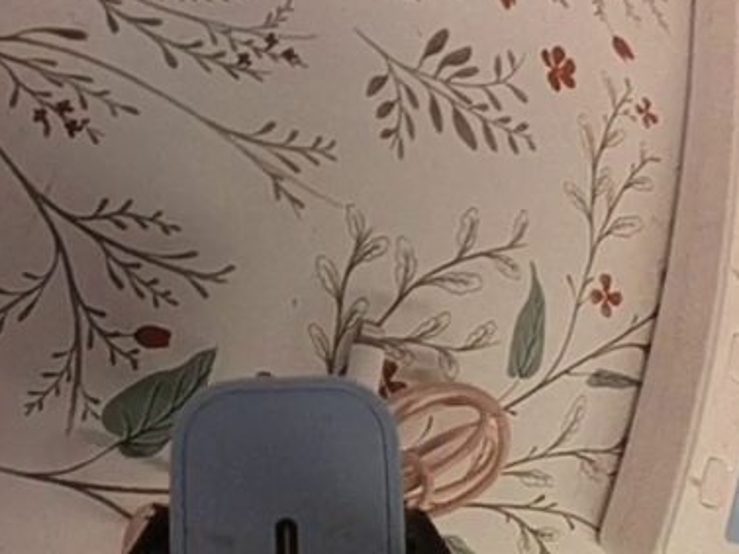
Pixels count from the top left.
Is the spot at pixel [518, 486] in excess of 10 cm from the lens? Yes
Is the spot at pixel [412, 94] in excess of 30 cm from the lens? No
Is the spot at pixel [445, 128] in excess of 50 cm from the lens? No
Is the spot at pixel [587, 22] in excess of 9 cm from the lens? Yes
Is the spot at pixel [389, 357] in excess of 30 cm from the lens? No
